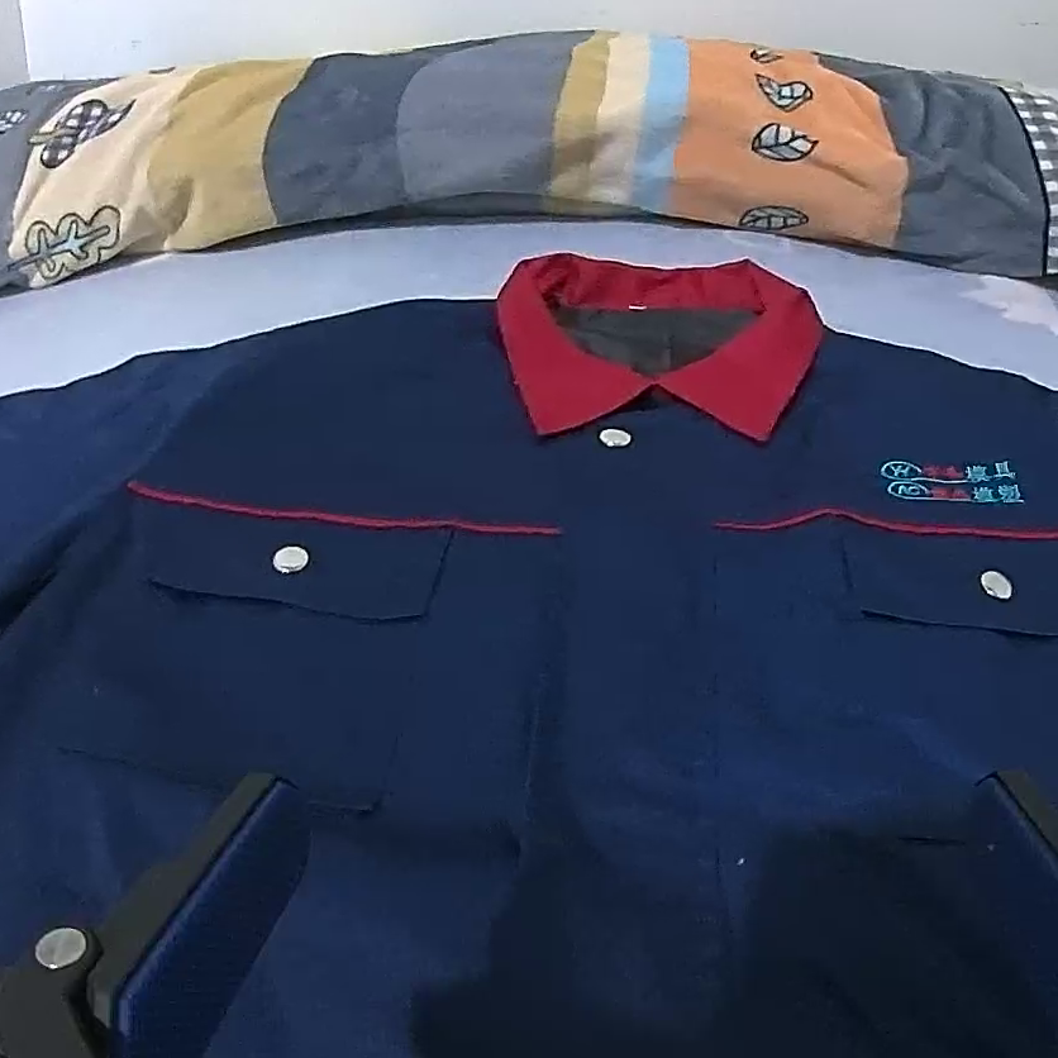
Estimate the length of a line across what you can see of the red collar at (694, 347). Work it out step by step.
Real size ≈ 16.1 cm
Endpoints: (504, 341), (814, 352)
Apparent size = √((814 − 504)² + (352 − 341)²) = 310 px
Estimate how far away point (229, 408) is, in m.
0.34
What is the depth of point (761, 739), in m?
0.23
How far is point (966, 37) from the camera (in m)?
0.84
